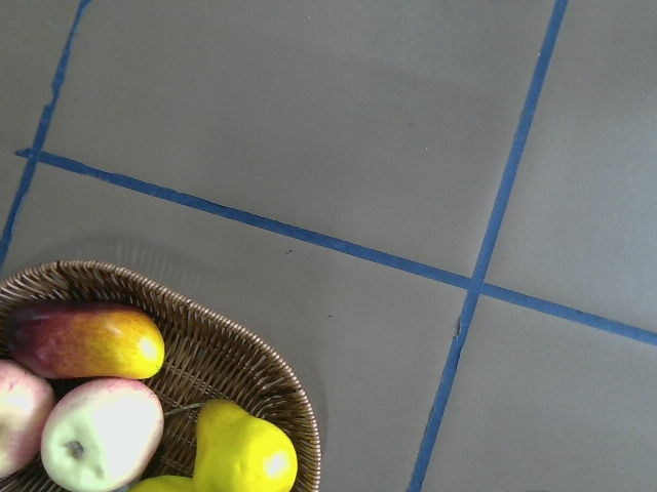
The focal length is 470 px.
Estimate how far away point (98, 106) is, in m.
0.417
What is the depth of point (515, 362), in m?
0.395
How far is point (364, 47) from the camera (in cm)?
40.8
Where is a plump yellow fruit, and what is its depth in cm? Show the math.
Position in the image: (244, 455)
Opposite edges: (197, 445), (293, 445)
Apparent size = 293 − 197 = 96 px
Actual size ≈ 6.9 cm
Depth = focal length × actual size / apparent size = 470 × 6.9 / 96 = 33.8 cm
